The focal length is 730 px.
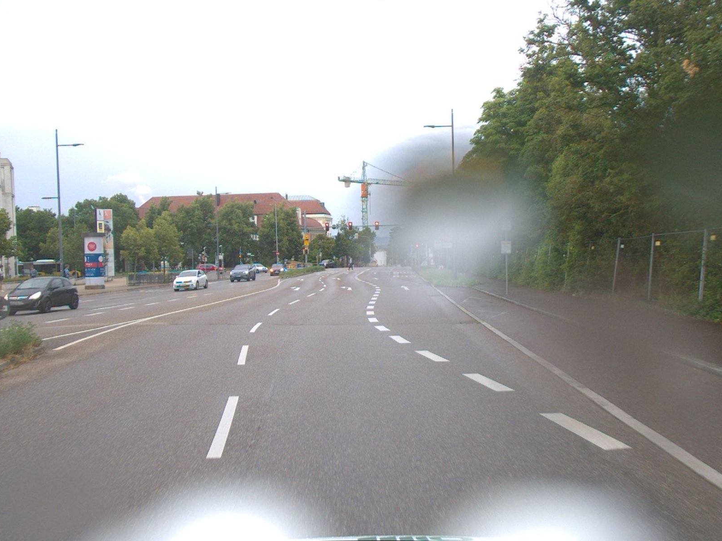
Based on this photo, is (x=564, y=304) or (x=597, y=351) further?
(x=564, y=304)

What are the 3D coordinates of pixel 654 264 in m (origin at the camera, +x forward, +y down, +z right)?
(24.15, -0.18, 9.82)

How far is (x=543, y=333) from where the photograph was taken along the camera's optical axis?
15.5m

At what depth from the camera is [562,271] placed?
105 ft

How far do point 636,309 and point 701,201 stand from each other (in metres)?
4.57

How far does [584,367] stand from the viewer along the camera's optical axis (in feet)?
34.5

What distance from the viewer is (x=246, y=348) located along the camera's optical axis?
13817mm

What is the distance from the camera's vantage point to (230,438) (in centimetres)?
659

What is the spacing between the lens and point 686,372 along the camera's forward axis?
32.4ft

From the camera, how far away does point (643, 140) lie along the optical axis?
21.5 meters

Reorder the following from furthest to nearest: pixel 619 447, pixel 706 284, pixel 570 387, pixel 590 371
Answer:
pixel 706 284 → pixel 590 371 → pixel 570 387 → pixel 619 447

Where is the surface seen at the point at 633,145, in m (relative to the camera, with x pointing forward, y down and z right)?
(21.43, -3.53, 8.08)

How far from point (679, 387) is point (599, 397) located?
4.08 ft

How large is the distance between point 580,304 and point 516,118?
25.8 metres

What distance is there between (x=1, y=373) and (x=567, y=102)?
16628 millimetres

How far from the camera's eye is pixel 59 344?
14.8 metres

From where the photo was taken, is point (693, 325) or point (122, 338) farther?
point (122, 338)

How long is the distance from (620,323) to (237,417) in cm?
1109

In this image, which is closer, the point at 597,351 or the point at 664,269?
the point at 597,351

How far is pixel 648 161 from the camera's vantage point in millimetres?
21616

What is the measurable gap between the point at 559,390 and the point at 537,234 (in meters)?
31.4

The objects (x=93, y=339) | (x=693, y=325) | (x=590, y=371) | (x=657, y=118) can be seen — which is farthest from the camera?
(x=657, y=118)

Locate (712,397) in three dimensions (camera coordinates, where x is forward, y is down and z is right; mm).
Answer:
(7989, 1339, 3892)
